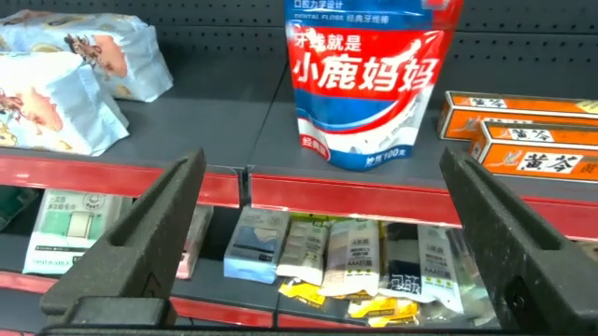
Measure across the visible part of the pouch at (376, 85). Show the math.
Physical size: about 13.6 cm
Opposite edges: (292, 85), (434, 85)
Apparent size = 434 - 292 = 142 px
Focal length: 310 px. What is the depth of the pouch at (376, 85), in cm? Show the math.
Distance from the camera = focal length * physical size / apparent size = 310 * 13.6 / 142 = 29.7 cm
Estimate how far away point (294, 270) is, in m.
0.656
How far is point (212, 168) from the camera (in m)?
0.352
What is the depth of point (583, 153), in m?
0.286
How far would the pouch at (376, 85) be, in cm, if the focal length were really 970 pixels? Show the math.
Distance from the camera = focal length * physical size / apparent size = 970 * 13.6 / 142 = 92.9 cm
